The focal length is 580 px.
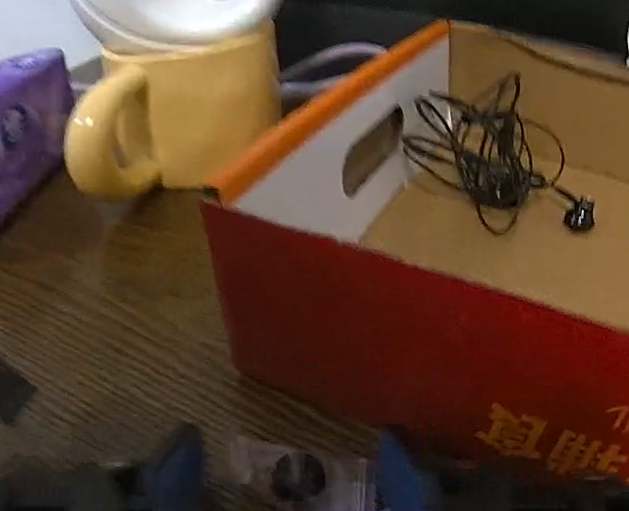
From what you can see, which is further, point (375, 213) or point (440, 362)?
point (375, 213)

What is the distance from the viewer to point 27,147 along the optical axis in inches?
11.62

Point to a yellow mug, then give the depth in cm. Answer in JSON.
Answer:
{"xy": [173, 111], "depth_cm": 27.5}

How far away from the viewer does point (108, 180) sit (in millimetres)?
259

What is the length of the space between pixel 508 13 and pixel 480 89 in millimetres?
65

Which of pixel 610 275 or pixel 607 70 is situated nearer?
pixel 610 275

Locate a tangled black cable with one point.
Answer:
(495, 158)

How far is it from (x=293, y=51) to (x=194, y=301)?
0.844 feet

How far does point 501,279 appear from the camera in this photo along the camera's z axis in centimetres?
23.4

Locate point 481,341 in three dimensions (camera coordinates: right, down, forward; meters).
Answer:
(0.039, 0.019, 0.130)

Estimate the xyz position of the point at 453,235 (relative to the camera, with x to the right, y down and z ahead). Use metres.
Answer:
(0.063, -0.009, 0.259)

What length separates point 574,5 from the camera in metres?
0.31

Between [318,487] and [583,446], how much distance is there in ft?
0.25

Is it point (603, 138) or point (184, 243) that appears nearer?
point (184, 243)

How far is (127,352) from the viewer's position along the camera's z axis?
207mm

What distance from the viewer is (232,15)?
0.27m

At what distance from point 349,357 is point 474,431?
0.04 meters

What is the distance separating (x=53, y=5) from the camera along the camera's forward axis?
670 mm

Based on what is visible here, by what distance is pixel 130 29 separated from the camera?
0.26 m
